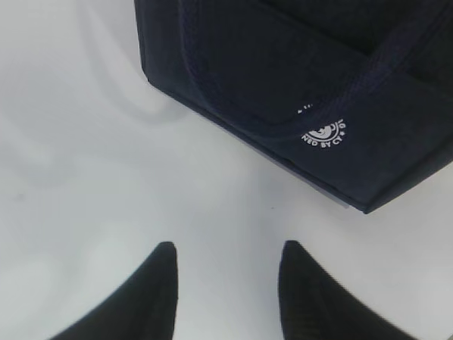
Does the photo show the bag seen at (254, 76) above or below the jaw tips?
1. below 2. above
2. above
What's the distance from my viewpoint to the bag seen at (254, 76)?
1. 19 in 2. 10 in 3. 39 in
2. 10 in
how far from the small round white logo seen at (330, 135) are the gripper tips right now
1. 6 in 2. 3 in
1. 6 in
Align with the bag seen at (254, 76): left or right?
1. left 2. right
2. right
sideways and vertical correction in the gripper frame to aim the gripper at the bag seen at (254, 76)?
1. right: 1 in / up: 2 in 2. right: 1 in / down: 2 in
1. right: 1 in / up: 2 in
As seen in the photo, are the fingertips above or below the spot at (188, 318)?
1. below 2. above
2. above
